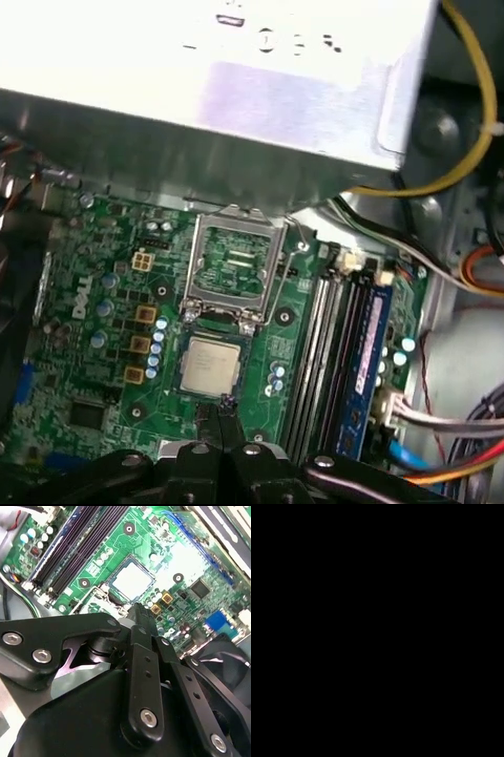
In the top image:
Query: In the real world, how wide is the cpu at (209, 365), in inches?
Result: 1.3 inches
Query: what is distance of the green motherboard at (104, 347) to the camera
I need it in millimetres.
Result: Maybe 250 millimetres.
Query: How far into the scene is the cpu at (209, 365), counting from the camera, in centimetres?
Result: Maybe 24.5 centimetres.
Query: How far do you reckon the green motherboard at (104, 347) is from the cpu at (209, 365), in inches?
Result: About 2.5 inches, straight-line.
